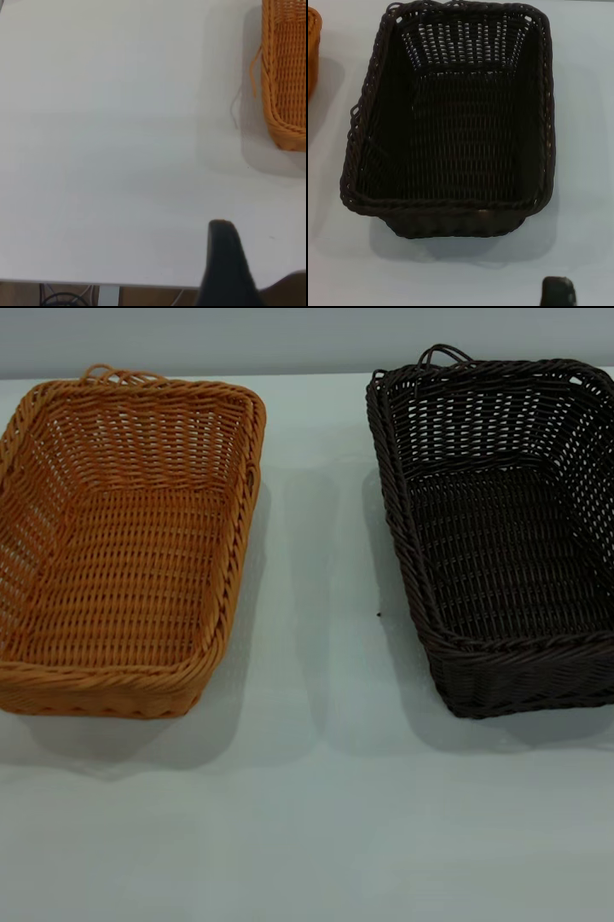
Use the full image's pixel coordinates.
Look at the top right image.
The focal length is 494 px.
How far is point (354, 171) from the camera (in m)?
0.451
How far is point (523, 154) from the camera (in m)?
0.548
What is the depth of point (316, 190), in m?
0.558
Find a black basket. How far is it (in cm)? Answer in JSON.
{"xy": [455, 124], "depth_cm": 59.9}
